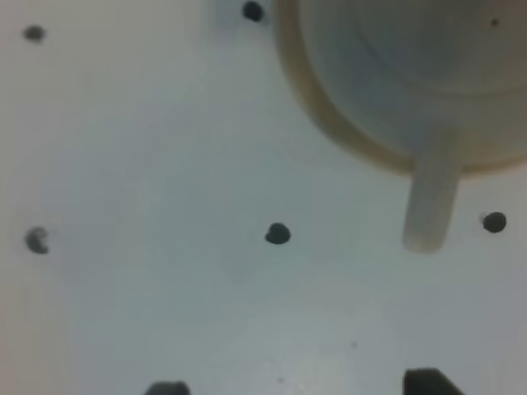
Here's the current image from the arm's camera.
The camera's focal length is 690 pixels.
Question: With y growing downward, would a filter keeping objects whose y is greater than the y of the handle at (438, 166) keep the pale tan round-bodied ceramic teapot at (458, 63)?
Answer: No

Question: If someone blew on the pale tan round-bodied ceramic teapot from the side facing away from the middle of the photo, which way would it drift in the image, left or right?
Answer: Left

